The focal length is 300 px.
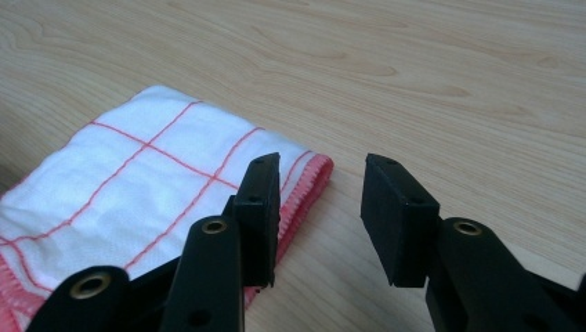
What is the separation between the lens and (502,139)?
0.176 m

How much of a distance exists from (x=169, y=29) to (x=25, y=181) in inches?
7.55

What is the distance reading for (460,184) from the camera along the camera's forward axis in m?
0.160

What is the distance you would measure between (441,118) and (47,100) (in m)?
0.295

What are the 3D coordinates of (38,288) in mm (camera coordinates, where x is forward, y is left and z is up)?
(116, 99, -48)

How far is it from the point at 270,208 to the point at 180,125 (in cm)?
11.7

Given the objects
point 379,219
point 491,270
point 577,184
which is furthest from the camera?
point 577,184

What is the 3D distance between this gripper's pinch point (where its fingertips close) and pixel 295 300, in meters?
0.058

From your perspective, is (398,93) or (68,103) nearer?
(398,93)

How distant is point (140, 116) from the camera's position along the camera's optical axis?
0.180m

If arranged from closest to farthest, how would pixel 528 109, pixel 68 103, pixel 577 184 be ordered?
pixel 577 184 < pixel 528 109 < pixel 68 103

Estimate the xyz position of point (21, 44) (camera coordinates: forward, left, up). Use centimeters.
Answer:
(29.7, 26.9, 12.0)

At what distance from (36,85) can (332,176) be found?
26.4cm

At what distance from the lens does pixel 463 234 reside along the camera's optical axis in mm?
69

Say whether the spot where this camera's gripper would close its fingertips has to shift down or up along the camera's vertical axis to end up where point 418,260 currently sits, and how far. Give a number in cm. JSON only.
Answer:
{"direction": "down", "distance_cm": 1.8}

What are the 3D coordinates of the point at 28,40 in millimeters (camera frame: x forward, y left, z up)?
(301, 266, 126)

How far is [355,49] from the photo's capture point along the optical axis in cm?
24.2

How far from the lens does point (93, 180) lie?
0.502 feet

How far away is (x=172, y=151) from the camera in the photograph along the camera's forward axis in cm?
16.3

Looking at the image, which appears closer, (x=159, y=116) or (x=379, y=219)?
(x=379, y=219)

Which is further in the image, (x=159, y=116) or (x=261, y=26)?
(x=261, y=26)

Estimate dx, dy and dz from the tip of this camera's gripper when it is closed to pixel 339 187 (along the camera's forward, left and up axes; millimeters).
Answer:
(54, -17, -5)

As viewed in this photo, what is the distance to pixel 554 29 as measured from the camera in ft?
0.766

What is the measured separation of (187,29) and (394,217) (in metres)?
0.281

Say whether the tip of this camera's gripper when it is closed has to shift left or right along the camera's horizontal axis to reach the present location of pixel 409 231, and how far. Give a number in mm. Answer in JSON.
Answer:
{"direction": "right", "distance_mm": 20}

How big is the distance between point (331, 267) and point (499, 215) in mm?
89

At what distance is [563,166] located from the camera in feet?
0.530
